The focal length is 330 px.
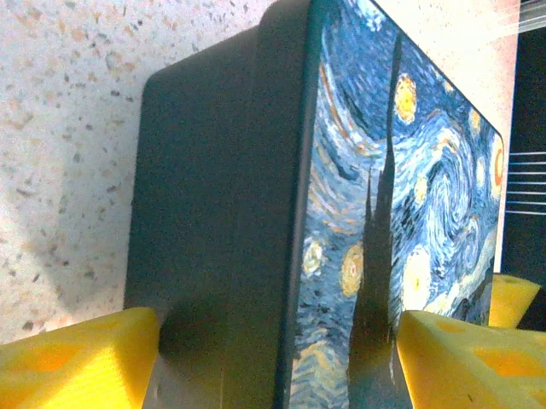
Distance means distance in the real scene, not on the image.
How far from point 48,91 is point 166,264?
60 millimetres

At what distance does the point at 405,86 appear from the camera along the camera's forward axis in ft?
0.274

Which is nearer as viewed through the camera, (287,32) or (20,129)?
(287,32)

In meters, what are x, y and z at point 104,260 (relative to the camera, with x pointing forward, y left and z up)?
(0.107, 0.054, -0.018)

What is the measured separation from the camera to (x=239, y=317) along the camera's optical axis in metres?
0.065

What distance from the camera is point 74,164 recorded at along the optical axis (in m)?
0.099

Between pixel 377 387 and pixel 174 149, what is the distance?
83mm

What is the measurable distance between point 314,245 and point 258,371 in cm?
2.6

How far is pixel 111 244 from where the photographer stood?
10.8 centimetres

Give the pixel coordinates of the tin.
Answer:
[222,213]

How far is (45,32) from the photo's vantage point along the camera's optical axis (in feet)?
0.301

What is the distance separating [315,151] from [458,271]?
4.06 inches

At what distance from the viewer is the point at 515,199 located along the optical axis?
0.626 metres

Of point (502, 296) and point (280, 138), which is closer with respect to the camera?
point (280, 138)

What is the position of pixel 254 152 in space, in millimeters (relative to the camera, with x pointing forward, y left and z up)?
(65, 4, 10)

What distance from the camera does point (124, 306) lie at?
0.356 feet

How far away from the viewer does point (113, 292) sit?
0.359ft

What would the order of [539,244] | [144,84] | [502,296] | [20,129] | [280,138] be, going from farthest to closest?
[539,244]
[502,296]
[144,84]
[20,129]
[280,138]
